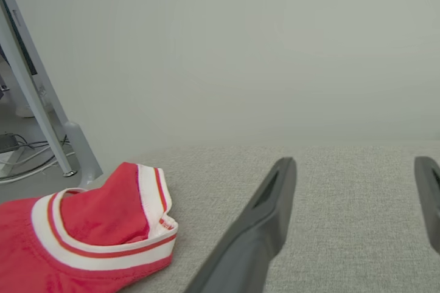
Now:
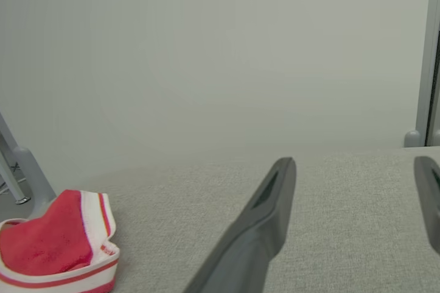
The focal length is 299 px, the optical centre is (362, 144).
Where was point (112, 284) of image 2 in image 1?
[170, 259]
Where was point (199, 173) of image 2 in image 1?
[247, 154]
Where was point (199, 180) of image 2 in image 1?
[249, 160]
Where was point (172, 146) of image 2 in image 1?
[213, 127]
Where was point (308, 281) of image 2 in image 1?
[369, 270]
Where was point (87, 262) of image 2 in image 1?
[145, 235]
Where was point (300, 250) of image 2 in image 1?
[358, 237]
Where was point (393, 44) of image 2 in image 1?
out of view
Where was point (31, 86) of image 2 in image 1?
[84, 63]
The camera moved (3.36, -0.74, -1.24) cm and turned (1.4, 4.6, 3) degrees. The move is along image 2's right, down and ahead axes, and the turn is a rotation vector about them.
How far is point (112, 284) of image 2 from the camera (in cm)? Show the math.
In image 1: (170, 259)
Lens distortion: too large to triangulate
Depth ≈ 21.8 cm
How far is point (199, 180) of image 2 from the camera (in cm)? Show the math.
In image 1: (249, 160)
Lens distortion: small
Without the rotation = (249, 160) rotated by (-1.4, -4.6, -3) degrees = (222, 175)
Disparity in x = 222 − 199 = 23 px
Pixels from centre = 222 − 362 = -140 px
Depth = (focal length × move right − pixels from centre × move ahead) ÷ disparity = (299 × 3.36 − (-140) × (-1.24)) ÷ 23 = (1004.64 − 173.6) ÷ 23 = 831.04 ÷ 23 = 36.1 cm
